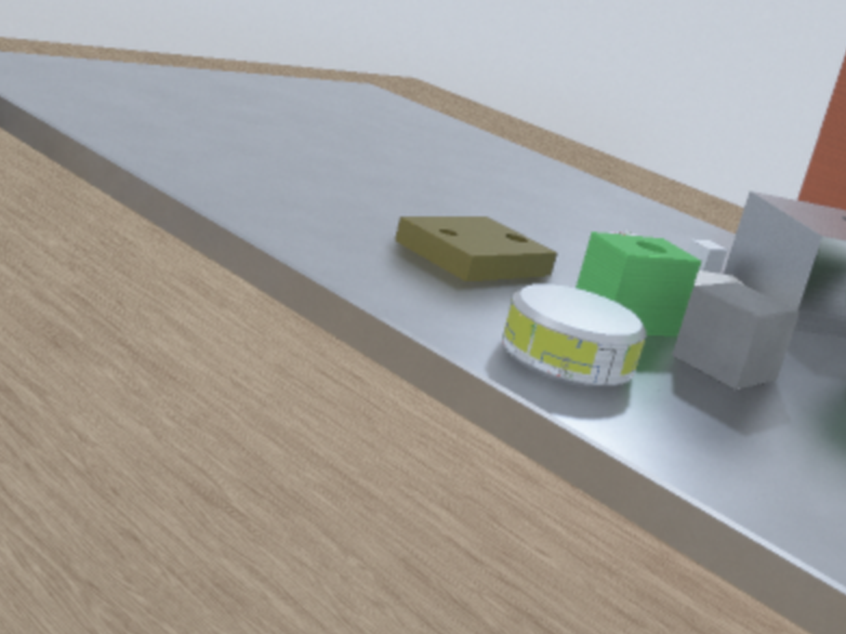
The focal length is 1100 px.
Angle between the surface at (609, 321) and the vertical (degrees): 90
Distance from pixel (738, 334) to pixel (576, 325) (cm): 12.5
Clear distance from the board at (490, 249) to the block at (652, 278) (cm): 5.5
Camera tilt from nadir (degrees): 70
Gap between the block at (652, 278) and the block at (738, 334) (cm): 2.5
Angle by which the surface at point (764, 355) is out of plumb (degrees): 0
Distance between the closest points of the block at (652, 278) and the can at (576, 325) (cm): 3.1
